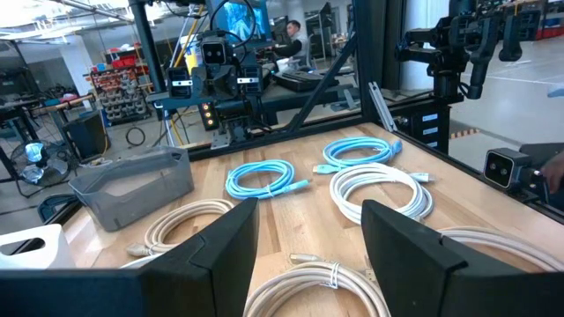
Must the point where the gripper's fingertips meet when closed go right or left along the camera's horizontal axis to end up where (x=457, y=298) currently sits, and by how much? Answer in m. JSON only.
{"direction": "right", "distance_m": 0.024}

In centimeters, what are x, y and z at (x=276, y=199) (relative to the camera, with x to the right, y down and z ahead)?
(-1.2, 5.6, 43.1)

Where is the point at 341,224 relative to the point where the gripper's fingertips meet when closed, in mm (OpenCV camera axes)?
(61, 59, 245)

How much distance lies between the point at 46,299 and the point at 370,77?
30.42 inches

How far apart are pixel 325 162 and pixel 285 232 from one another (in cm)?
19.2

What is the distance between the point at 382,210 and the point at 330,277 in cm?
21.7

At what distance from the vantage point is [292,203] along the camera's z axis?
0.414 metres

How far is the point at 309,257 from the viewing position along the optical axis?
12.39 inches

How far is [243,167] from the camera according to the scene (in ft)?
1.733

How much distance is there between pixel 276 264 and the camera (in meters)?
0.319

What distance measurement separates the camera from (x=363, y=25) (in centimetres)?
69.3

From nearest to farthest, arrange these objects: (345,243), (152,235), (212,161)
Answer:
1. (345,243)
2. (152,235)
3. (212,161)

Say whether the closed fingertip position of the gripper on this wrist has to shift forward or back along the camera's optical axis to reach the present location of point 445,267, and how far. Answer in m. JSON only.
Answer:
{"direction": "back", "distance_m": 0.051}

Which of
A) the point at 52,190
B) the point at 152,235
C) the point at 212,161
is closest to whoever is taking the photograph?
the point at 152,235

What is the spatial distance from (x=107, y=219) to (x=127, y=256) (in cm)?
10.4

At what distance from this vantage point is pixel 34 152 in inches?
131.47

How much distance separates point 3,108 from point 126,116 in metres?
1.294

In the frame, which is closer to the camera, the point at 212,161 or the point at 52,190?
the point at 212,161

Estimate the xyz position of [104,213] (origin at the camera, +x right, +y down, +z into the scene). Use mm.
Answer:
(-285, 81, 448)

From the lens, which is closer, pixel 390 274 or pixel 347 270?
pixel 390 274

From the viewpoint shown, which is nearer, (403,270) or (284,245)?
(403,270)

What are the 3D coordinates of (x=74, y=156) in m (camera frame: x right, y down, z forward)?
(-2.672, -0.078, 3.596)

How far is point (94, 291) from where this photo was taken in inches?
1.40

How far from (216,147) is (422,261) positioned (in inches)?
25.00

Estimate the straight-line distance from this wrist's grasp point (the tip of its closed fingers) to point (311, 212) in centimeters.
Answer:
28.3

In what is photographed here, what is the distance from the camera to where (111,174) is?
1.608 feet

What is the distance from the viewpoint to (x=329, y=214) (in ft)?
1.239
